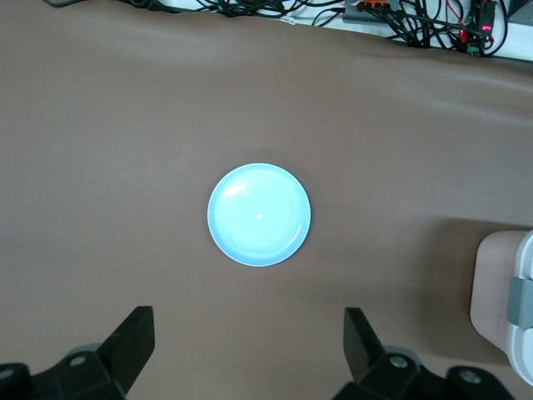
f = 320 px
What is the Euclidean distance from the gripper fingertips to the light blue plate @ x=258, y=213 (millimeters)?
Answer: 434 millimeters, roughly.
